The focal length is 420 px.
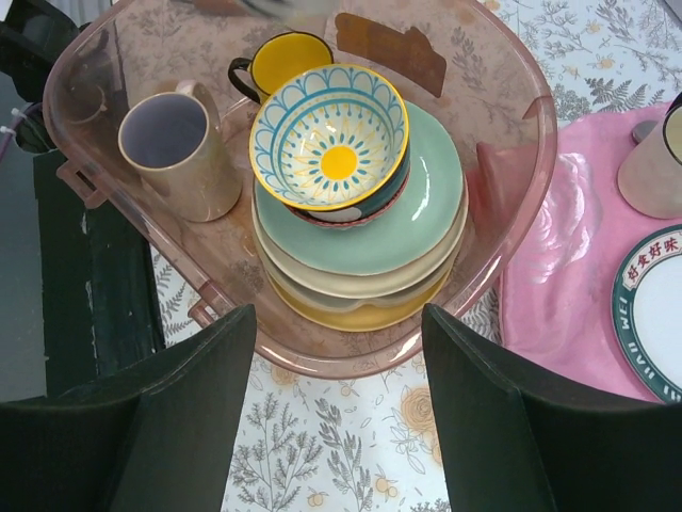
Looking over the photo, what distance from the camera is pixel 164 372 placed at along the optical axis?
8.5cm

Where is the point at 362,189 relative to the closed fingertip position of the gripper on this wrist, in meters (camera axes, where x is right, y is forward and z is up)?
(0.019, 0.188, 0.076)

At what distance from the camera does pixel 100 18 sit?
1.255ft

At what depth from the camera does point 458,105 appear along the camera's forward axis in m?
0.438

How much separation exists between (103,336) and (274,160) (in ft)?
0.917

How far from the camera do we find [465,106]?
430mm

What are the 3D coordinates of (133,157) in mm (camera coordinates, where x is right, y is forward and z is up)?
(-189, 379, 94)

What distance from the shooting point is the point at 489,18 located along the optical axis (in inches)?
13.65

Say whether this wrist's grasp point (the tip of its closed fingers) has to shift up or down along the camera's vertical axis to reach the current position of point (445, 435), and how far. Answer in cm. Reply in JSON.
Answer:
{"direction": "down", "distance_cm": 2.9}

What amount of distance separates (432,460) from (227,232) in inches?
12.48

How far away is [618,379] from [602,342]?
1.36 inches

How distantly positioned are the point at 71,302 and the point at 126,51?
0.895 feet

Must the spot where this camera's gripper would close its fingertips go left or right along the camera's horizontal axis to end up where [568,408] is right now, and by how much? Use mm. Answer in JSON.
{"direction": "right", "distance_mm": 32}

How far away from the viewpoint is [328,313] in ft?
1.325

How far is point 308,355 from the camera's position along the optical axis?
0.874 feet

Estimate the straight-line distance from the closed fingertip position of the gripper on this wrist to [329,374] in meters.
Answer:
0.125

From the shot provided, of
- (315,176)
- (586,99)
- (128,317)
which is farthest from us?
(586,99)

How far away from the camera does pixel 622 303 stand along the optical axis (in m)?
0.398

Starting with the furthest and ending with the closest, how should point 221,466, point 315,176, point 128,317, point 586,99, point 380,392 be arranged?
point 586,99 > point 128,317 > point 380,392 > point 315,176 > point 221,466

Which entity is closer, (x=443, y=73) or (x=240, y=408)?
(x=240, y=408)

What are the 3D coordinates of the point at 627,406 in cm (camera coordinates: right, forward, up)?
(4.3, 6.2, -2.2)

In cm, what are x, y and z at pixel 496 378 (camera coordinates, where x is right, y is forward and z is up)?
(3.0, 8.2, -2.3)

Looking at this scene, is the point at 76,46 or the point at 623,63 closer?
the point at 76,46

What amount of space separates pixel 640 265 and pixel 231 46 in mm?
560

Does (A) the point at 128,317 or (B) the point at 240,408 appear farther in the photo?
(A) the point at 128,317

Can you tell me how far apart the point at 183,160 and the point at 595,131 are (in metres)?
0.427

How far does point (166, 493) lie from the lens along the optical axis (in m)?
0.077
